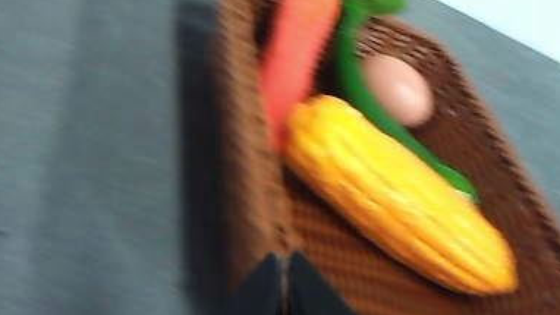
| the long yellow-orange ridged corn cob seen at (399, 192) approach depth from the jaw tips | 0.18 m |
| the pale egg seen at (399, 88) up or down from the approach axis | Down |
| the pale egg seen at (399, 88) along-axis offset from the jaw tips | 0.31 m |
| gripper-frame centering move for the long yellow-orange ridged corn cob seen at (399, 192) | Right 0.05 m / down 0.08 m |
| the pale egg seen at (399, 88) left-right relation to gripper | Right |
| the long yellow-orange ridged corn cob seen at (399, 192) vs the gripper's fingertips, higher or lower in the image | Higher |
